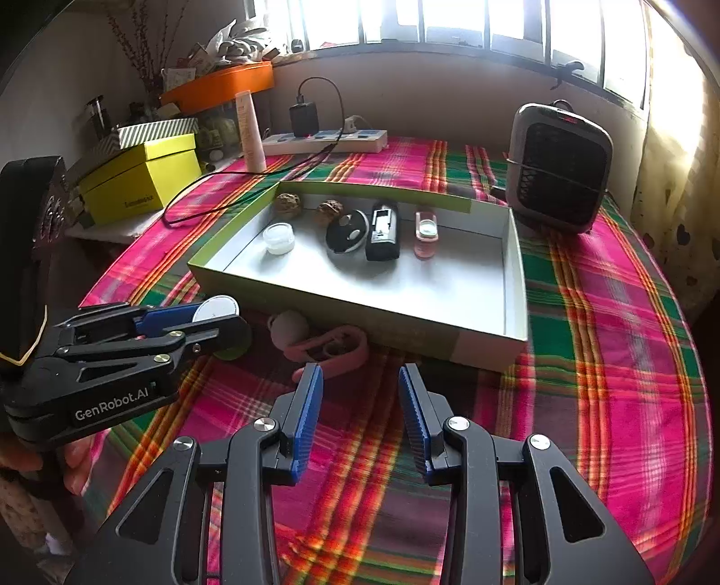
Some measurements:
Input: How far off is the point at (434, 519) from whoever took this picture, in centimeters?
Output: 10.1 cm
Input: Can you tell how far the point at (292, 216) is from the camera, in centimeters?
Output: 27.2 cm
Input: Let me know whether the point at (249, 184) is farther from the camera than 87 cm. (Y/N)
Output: N
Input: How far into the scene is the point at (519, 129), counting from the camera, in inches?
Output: 8.1 in
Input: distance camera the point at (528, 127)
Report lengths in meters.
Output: 0.194 m
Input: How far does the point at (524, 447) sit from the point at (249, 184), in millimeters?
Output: 438 mm
